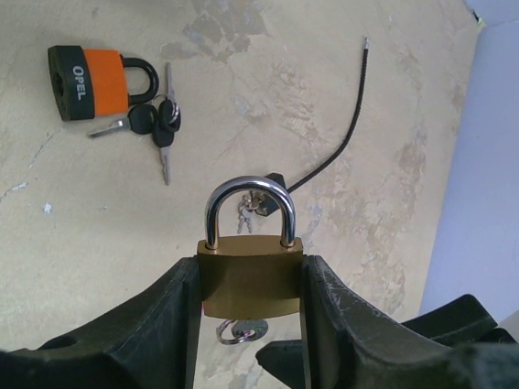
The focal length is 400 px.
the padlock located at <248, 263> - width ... 3.6 cm
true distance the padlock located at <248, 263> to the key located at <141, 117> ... 20.0 cm
